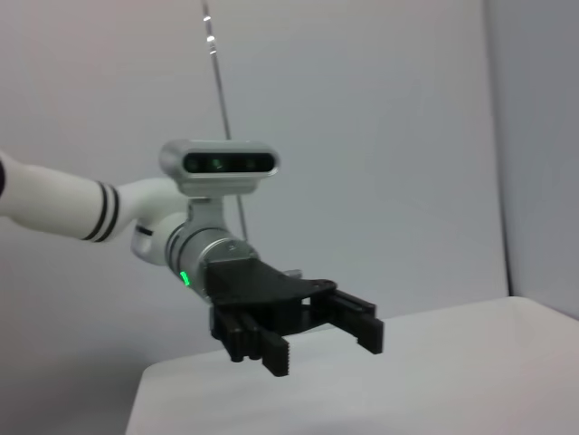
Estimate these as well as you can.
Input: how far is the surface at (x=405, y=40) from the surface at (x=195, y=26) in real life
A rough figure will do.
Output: Approximately 12 in
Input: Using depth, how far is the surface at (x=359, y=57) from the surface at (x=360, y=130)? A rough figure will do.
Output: Approximately 4 in
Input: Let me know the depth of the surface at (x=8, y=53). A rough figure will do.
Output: Approximately 28 in
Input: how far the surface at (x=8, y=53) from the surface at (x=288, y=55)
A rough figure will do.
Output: Approximately 14 in
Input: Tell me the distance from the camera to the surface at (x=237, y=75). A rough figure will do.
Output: Approximately 30 in
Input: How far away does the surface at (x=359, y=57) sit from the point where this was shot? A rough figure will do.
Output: Approximately 31 in
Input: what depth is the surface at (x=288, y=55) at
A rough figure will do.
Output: Approximately 30 in
